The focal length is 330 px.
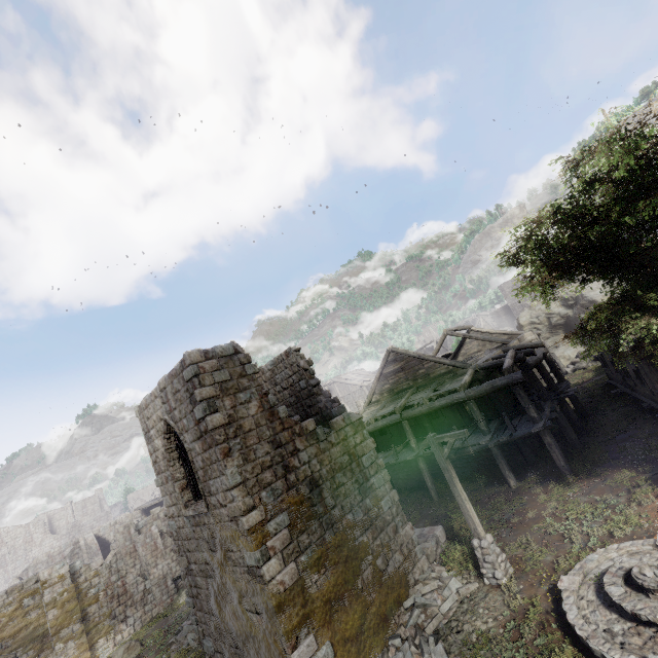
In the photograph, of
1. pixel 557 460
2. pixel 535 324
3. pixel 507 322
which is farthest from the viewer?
pixel 507 322

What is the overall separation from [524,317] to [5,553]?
84.8 meters

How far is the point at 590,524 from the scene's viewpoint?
10828 millimetres

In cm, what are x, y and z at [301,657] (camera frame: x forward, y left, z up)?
(822, 68, -821)

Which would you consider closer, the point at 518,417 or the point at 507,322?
the point at 518,417

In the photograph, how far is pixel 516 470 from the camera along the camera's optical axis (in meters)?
17.1

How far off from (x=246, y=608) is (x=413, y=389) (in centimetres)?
1473

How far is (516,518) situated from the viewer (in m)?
13.3

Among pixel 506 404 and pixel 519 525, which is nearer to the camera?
pixel 519 525

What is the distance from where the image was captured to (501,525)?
13227mm

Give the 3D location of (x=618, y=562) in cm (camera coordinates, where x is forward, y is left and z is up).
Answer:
(820, -722, -583)

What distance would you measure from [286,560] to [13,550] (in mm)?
73365

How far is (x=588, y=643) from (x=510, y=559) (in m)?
4.58

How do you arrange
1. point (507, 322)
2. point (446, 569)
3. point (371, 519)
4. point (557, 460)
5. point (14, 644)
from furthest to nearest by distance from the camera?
point (507, 322), point (14, 644), point (557, 460), point (446, 569), point (371, 519)

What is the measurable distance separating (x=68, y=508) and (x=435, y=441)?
84.2m

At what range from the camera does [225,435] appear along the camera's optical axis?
950 centimetres

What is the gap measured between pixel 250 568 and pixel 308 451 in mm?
3495

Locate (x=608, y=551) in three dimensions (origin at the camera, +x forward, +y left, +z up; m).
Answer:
(8.96, -7.60, -6.06)

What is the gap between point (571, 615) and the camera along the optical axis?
765 cm

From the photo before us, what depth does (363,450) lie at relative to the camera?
12.6 metres

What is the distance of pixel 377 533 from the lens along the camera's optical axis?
11.4 meters

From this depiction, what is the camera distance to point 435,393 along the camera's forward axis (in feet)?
60.6

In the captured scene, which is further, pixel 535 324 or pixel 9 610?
pixel 535 324
